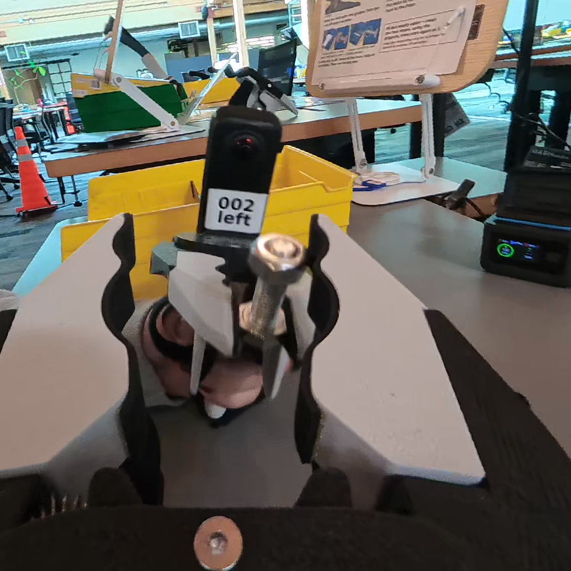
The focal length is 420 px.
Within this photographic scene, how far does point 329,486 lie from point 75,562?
0.111 ft

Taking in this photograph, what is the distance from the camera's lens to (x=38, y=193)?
126.00 inches

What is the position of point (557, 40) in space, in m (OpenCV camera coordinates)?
(2.606, -2.420, 4.378)

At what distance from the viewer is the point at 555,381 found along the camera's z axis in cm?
30.4

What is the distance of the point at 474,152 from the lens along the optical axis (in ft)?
12.24

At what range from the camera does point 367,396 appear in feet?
0.25

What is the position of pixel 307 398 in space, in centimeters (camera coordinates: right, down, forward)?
(0.3, 1.9, 7.7)

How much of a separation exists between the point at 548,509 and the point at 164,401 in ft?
0.83

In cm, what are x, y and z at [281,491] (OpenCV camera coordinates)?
(-0.5, 10.9, 23.6)

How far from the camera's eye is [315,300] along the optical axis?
0.355 feet

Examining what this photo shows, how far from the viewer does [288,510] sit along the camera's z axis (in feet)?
0.19

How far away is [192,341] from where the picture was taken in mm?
205

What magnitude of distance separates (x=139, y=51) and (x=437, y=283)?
84.52 inches

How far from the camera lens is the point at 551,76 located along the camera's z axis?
1.92 meters

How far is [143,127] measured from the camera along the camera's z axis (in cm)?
107.5
